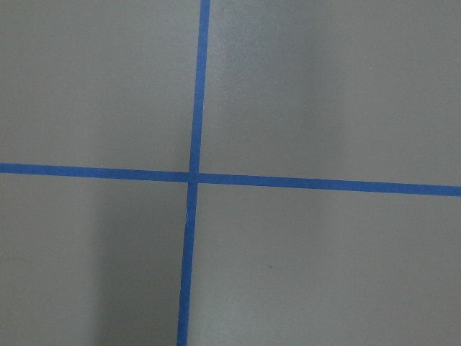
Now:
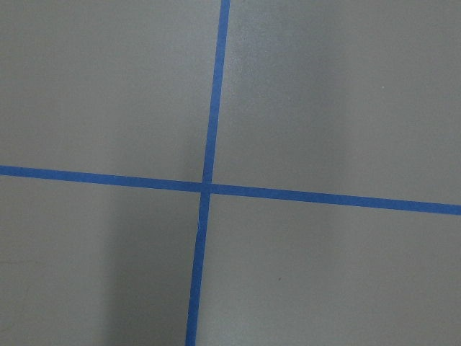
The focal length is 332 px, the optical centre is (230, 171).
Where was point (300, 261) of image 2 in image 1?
[291, 248]
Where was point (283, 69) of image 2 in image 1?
[268, 53]
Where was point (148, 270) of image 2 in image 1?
[137, 263]
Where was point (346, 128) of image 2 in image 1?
[334, 111]
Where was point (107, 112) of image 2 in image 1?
[88, 103]
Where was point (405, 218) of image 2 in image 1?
[396, 200]
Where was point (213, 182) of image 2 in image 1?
[200, 171]
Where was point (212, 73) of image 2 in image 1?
[196, 59]
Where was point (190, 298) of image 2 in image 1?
[181, 289]
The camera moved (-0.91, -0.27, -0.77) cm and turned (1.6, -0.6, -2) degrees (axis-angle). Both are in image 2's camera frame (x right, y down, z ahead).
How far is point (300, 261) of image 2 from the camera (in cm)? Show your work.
Same point in image 1: (291, 248)
Lens distortion: small
Without the rotation = (291, 248) rotated by (-1.6, 0.6, 2) degrees = (292, 260)
Parallax in x = 292 - 300 = -8 px, too small to triangulate
Estimated depth ≈ 33.3 cm
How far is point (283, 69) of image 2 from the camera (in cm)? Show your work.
Same point in image 1: (268, 53)
Lens distortion: small
Without the rotation = (268, 53) rotated by (-1.6, 0.6, 2) degrees = (275, 65)
Parallax in x = 275 - 283 = -8 px, too small to triangulate
Estimated depth ≈ 35.6 cm
